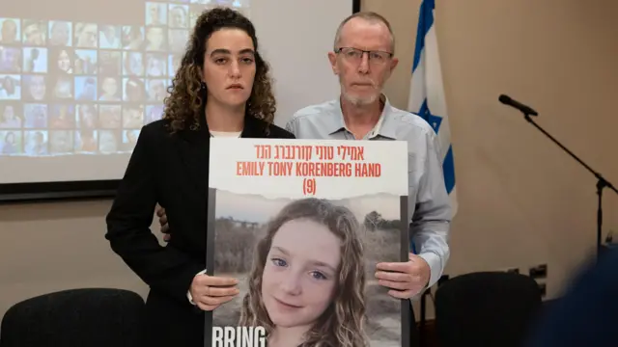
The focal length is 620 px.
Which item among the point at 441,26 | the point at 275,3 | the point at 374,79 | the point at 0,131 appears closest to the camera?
the point at 374,79

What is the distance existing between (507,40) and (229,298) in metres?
2.96

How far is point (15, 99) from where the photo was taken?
8.24 feet

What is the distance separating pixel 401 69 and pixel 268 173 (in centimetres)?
215

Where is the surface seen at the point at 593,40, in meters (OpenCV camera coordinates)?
(1.92, -0.90, 4.18)

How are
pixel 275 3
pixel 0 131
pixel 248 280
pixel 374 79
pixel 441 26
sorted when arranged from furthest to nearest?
pixel 441 26
pixel 275 3
pixel 0 131
pixel 374 79
pixel 248 280

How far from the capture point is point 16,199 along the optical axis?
8.39ft

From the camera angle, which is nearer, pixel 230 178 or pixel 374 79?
pixel 230 178

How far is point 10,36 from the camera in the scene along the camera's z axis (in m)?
2.48

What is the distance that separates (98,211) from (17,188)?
1.18 ft

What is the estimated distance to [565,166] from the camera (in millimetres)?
4129

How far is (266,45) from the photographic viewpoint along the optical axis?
2.98 metres

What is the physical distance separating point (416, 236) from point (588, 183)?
2.81 meters

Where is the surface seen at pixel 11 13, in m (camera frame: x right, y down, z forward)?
(-1.19, -0.64, 2.47)

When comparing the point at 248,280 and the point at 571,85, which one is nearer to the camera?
the point at 248,280

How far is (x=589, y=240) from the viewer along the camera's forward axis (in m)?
4.28

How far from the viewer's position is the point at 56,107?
102 inches

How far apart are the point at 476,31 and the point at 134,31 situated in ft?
6.71

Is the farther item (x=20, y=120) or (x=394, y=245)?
(x=20, y=120)

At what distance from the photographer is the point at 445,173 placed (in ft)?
11.0

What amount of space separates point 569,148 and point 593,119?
11.9 inches

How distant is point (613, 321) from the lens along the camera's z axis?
421 mm

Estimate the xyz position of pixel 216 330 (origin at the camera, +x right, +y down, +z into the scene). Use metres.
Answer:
(-0.22, 0.37, 1.48)
